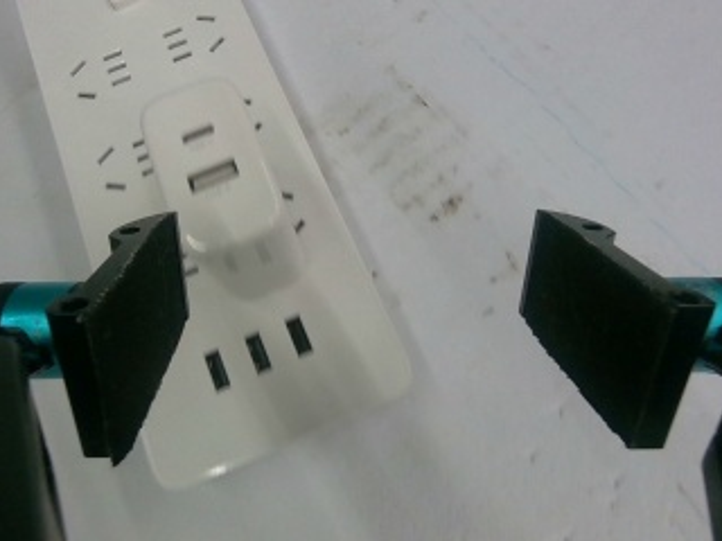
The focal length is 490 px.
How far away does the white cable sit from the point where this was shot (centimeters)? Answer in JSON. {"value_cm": null}
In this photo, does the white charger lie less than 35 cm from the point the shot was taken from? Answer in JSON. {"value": true}
